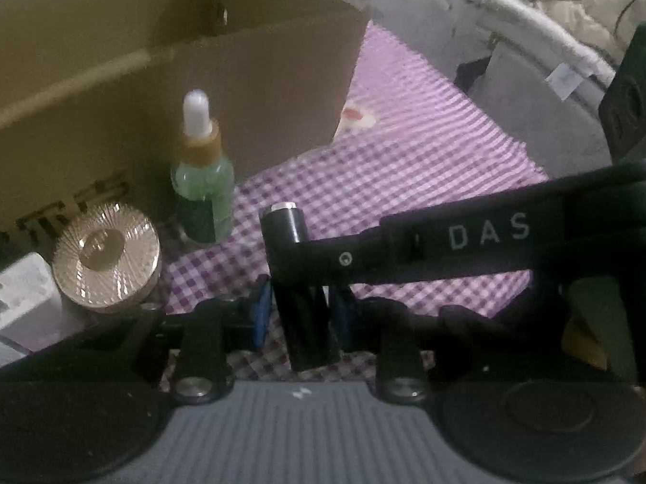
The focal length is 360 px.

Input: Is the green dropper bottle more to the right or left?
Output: left
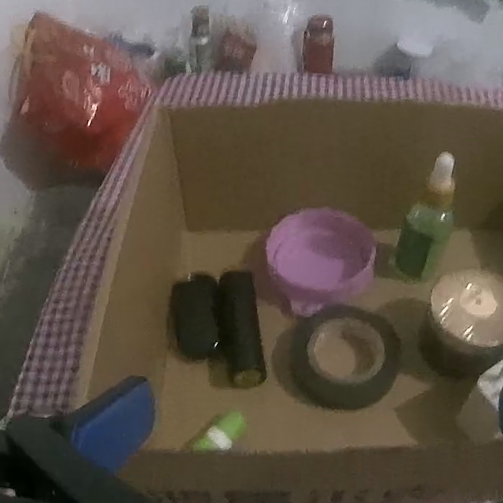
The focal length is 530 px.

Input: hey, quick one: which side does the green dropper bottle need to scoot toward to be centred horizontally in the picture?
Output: left
